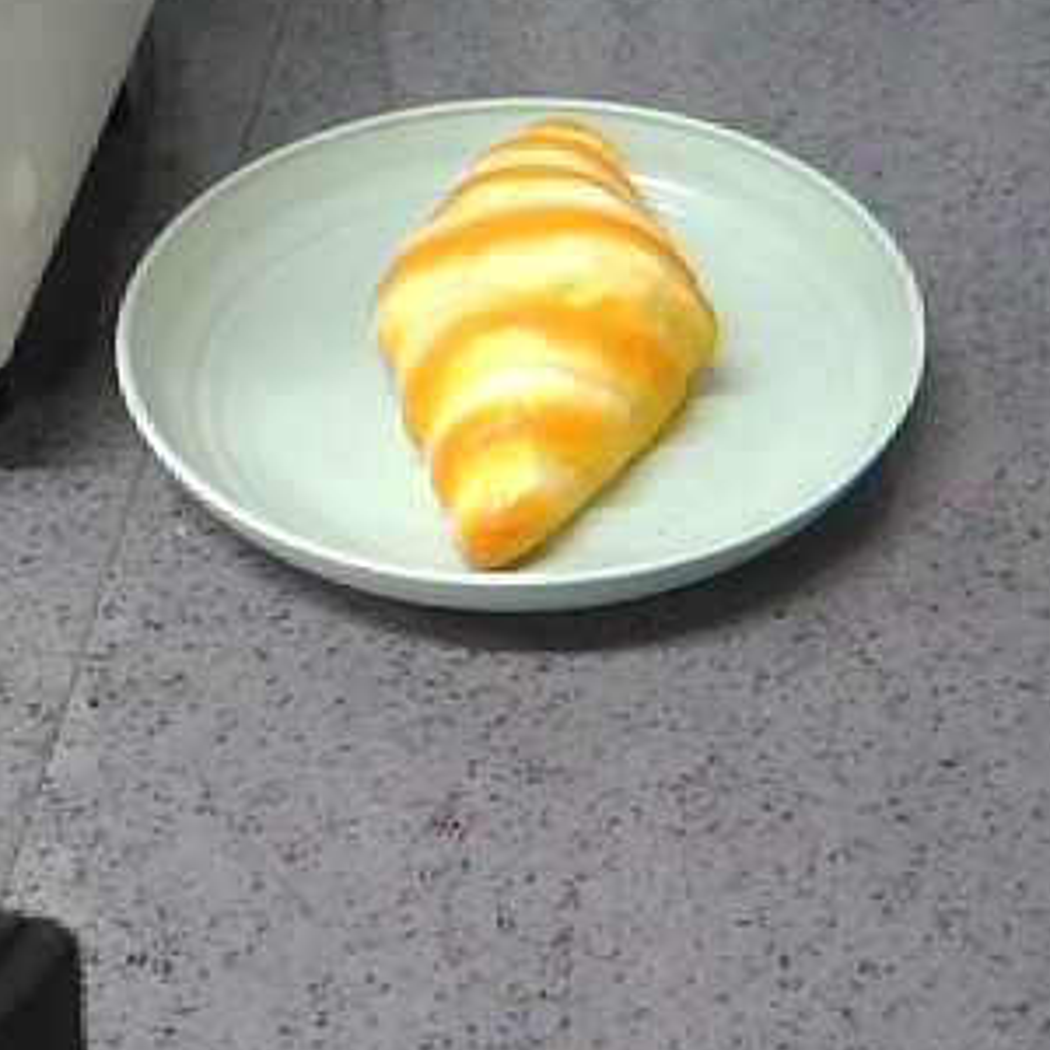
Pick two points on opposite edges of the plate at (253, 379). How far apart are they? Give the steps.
Real span ≈ 19.2 cm
Edge pixels: (117, 355), (922, 355)
Span in pixels = 922 - 117 = 805 px
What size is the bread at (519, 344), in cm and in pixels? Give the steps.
Real span ≈ 7.5 cm
Edge pixels: (405, 419), (672, 246)
Span in pixels = √((672 - 405)² + (419 - 246)²) = 318 px
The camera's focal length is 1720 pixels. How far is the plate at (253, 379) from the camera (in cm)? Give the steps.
Distance from the camera = focal length · real span / span in pixels = 1720 · 19.2 / 805 = 41.0 cm
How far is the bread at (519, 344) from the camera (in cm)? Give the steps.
Distance from the camera = focal length · real span / span in pixels = 1720 · 7.5 / 318 = 40.6 cm
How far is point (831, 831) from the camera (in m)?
0.343
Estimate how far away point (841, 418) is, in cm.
41.7
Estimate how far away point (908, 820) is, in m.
0.345
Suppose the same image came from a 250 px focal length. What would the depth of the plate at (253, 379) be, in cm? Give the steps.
Distance from the camera = focal length · real span / span in pixels = 250 · 19.2 / 805 = 6.0 cm
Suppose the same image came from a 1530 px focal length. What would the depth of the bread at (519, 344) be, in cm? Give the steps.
Distance from the camera = focal length · real span / span in pixels = 1530 · 7.5 / 318 = 36.1 cm
